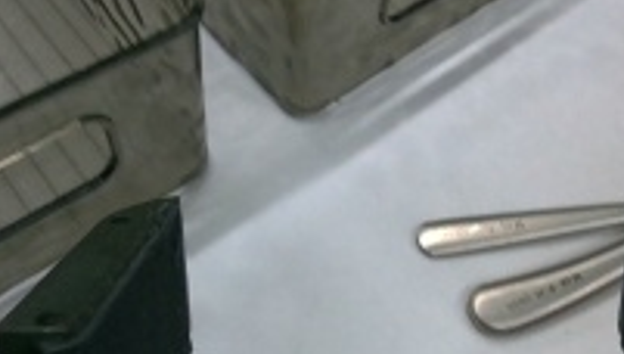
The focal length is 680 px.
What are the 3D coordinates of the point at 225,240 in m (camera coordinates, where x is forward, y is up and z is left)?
(0.228, -0.022, 0.029)

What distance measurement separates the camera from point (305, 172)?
9.59 inches

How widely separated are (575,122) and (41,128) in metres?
0.20

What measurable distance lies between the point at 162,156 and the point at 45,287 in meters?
0.14

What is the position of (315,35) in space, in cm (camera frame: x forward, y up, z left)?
(21.7, 4.5, -0.1)

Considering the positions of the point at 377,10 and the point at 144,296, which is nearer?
the point at 144,296

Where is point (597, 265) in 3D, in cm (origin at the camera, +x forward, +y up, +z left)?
(22.8, -3.1, -10.0)

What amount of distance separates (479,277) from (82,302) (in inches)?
6.89

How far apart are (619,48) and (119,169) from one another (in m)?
0.22

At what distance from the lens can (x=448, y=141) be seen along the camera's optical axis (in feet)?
0.84

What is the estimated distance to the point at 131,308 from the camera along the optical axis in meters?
0.08

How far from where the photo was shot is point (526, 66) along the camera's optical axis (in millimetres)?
278

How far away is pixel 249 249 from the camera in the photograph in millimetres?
227

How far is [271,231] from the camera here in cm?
23.1

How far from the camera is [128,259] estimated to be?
84mm

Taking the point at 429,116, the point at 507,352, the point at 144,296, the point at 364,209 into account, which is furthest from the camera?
the point at 429,116

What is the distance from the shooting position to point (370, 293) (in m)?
0.22

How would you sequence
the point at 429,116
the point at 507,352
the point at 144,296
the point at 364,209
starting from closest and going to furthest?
the point at 144,296
the point at 507,352
the point at 364,209
the point at 429,116

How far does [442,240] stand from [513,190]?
0.121ft

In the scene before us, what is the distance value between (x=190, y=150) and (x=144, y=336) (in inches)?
5.56

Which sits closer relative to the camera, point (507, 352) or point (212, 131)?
point (507, 352)

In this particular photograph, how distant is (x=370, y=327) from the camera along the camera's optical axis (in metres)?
0.22

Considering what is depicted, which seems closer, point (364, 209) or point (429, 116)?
point (364, 209)
